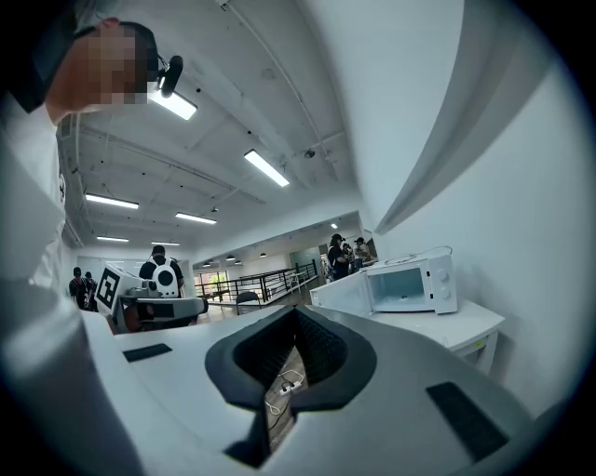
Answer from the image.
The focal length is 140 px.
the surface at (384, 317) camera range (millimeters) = 595
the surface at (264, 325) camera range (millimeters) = 78
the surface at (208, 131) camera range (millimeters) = 1782
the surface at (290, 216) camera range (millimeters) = 4123
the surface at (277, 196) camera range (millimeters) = 4260
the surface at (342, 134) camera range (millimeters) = 2084
